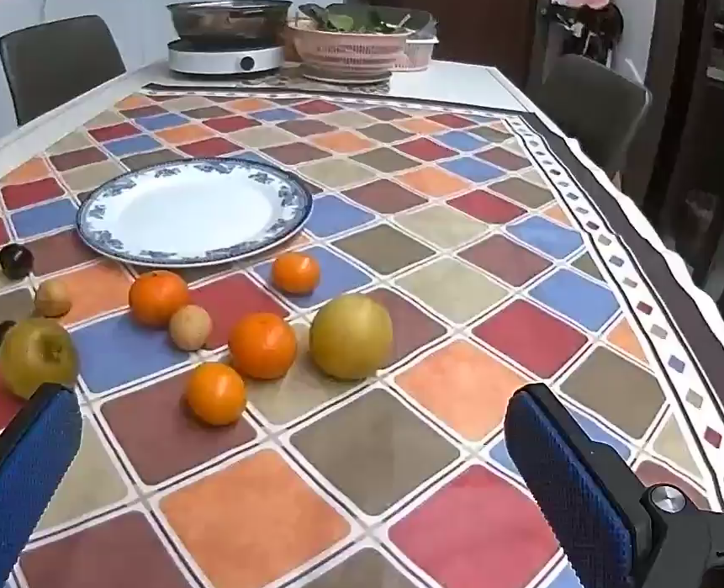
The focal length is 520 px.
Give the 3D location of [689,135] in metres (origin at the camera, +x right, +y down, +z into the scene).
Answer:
(1.338, -0.573, 1.708)

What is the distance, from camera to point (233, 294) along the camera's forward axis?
0.37 meters

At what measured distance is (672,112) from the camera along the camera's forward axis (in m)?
1.74

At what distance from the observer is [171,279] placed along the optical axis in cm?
32.0

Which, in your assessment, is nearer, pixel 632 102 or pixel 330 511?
pixel 330 511

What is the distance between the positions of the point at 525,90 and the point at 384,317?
8.034 feet

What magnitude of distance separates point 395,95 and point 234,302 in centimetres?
66.5

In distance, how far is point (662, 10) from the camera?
1520 millimetres

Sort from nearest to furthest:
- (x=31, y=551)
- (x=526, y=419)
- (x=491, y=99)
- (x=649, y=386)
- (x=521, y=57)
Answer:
(x=526, y=419) < (x=31, y=551) < (x=649, y=386) < (x=491, y=99) < (x=521, y=57)

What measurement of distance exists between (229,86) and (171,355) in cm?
72.7

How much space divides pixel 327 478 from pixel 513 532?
0.10 meters

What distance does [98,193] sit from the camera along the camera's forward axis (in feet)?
1.50

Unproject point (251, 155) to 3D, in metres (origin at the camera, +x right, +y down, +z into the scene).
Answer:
(-0.130, -0.165, 0.594)

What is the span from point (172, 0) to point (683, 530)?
234.6 centimetres

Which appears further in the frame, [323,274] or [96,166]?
[96,166]

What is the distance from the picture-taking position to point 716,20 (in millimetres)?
1499

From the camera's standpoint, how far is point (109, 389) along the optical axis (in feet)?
0.91

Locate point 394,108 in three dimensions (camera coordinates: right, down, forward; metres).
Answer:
(0.059, -0.304, 0.820)

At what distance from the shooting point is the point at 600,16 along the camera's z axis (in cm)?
184.2

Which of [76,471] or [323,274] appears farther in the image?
[323,274]

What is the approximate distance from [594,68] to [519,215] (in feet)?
1.86

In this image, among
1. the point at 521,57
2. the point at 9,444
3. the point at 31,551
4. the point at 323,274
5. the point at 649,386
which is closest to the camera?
the point at 9,444

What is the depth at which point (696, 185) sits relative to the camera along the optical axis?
1.83 meters
